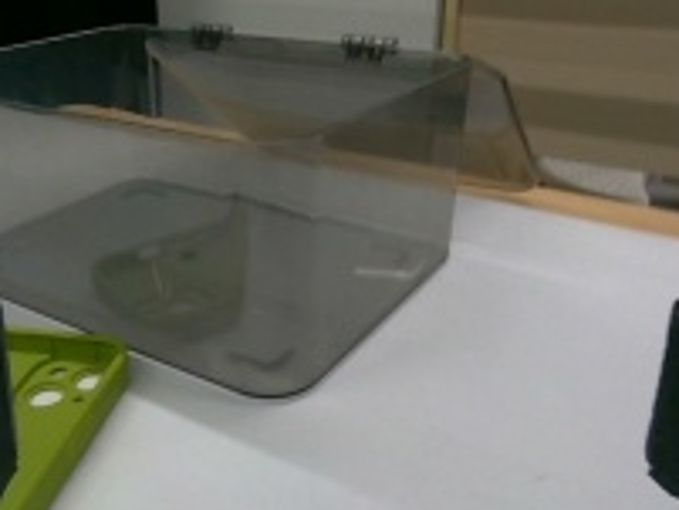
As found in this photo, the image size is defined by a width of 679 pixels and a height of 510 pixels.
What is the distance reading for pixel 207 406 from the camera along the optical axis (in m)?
0.27

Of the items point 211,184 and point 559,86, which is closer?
point 211,184

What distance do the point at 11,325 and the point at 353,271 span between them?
155 mm

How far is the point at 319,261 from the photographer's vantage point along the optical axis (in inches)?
10.06

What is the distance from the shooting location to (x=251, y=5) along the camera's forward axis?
1.62 metres

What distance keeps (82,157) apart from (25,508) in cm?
12.6

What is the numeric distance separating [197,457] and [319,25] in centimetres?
144.7

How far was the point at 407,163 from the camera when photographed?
301 mm

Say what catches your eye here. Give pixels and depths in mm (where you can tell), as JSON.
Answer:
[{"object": "box", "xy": [197, 200], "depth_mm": 244}, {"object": "case", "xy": [11, 498]}]

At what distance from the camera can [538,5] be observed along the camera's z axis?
1.41 meters

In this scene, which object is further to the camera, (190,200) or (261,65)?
(261,65)

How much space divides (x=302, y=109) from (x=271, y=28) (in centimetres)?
130.7

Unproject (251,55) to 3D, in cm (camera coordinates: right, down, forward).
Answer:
(-5.0, -11.1, 41.2)

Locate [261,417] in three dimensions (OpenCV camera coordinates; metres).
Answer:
(-0.028, 0.059, 0.261)

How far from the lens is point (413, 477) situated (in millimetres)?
235

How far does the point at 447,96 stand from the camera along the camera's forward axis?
0.32m

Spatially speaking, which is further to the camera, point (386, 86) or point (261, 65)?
point (261, 65)

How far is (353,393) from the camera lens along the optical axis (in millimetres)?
276
